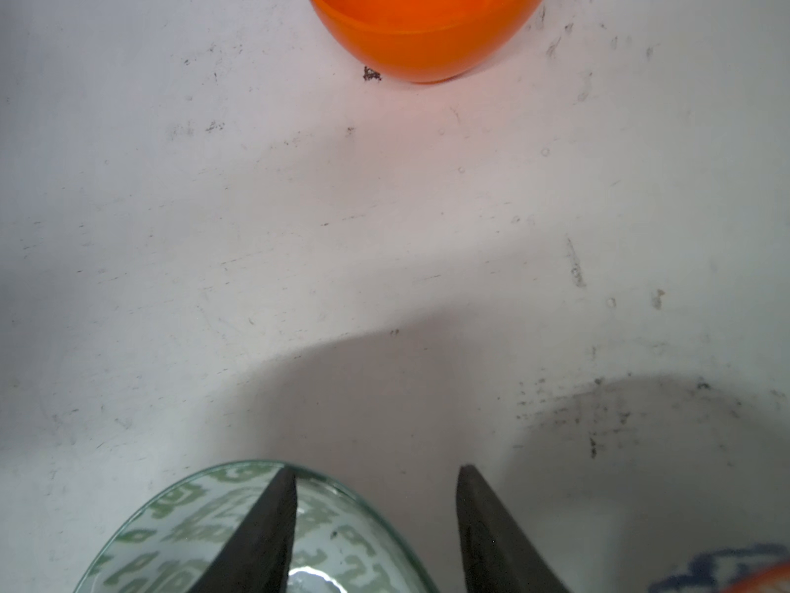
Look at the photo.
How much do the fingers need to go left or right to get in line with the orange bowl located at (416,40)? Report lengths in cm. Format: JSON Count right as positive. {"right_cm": 1.4}
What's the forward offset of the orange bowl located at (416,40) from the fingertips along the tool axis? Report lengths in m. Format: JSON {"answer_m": 0.088}
